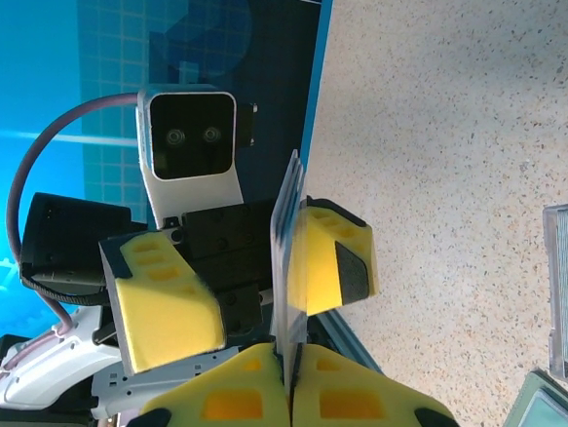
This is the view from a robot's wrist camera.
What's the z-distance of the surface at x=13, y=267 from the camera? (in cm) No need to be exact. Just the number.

72

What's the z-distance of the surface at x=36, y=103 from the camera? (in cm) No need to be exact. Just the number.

65

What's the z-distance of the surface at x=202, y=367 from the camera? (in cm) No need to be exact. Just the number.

52

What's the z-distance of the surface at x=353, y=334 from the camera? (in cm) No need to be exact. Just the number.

56

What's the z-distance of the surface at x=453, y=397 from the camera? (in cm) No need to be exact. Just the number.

36

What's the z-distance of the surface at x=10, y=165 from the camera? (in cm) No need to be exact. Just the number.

67

